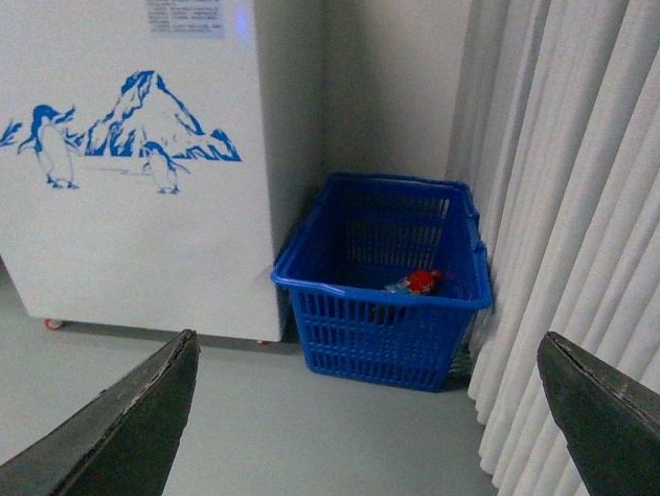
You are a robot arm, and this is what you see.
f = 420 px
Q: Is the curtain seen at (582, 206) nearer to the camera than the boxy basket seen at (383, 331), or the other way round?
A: curtain
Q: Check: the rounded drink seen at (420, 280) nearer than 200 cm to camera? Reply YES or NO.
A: YES
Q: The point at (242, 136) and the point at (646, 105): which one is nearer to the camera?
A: point at (646, 105)
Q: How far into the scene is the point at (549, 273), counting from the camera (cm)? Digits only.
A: 47.1
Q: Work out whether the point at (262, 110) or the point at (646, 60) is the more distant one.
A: point at (262, 110)
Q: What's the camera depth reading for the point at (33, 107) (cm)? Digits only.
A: 63.5
